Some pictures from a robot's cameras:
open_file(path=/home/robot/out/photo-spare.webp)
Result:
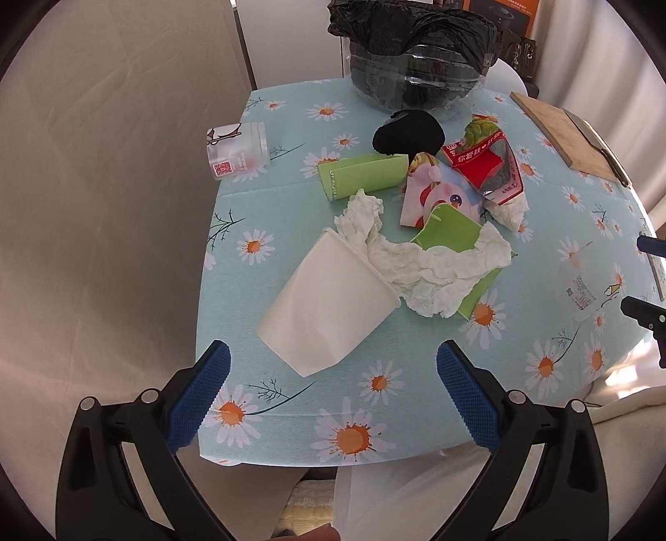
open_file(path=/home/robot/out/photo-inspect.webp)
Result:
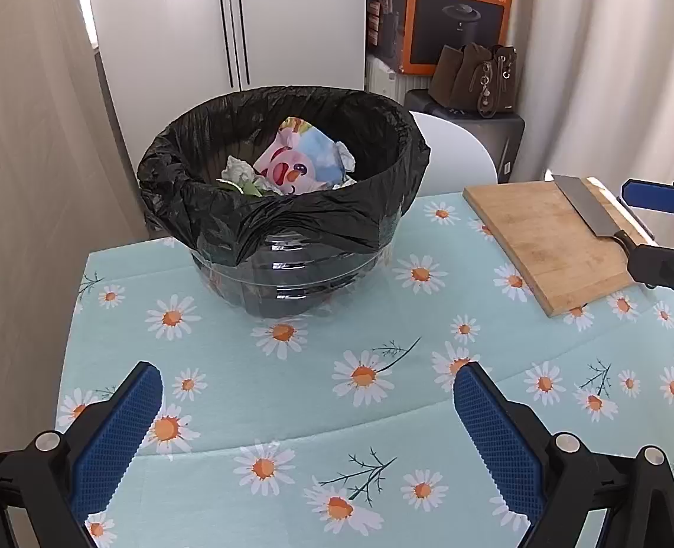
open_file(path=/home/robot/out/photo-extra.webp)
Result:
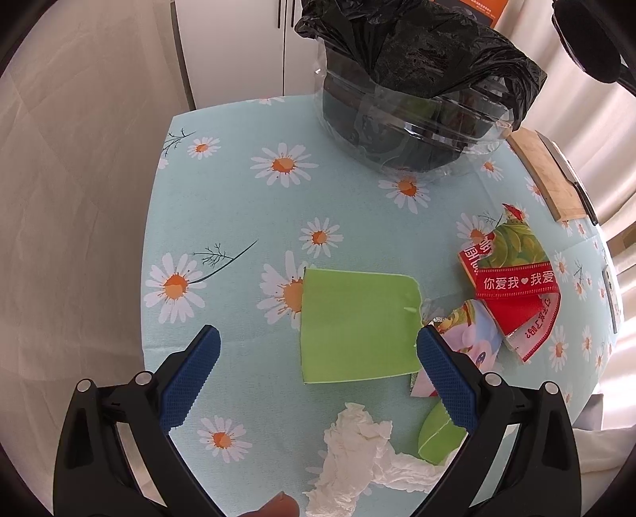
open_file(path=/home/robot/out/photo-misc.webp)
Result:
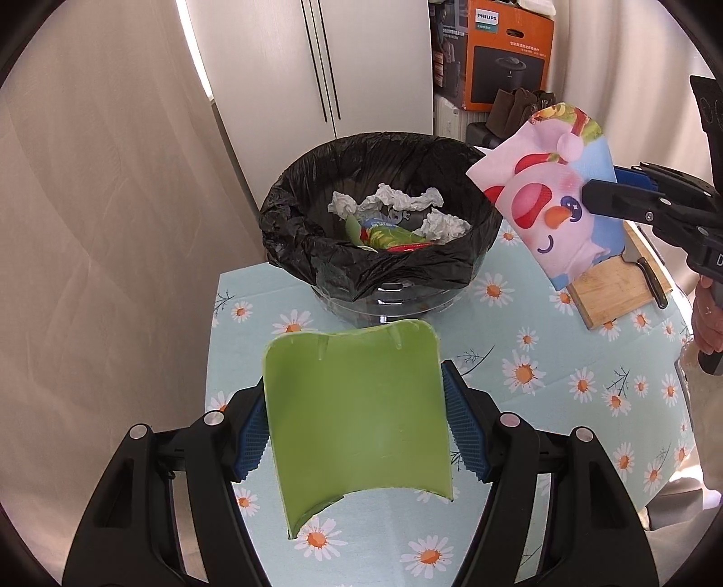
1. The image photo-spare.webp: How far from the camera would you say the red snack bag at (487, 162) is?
8 in
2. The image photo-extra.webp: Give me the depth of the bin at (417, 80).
5 in
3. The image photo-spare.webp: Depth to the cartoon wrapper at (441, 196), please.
9 in
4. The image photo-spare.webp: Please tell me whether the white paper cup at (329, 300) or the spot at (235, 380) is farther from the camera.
The spot at (235, 380)
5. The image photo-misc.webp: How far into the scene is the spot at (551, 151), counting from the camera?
4 in
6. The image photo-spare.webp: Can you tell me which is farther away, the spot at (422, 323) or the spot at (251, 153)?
The spot at (251, 153)
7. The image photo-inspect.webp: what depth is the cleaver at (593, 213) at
20 in
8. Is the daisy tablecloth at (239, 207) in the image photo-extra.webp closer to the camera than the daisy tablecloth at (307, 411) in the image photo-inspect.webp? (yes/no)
Yes
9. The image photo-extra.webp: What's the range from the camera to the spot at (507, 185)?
11 in
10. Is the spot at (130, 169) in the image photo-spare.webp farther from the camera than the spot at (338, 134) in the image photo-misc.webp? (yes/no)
No
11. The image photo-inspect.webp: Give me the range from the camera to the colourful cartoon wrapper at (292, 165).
15 in
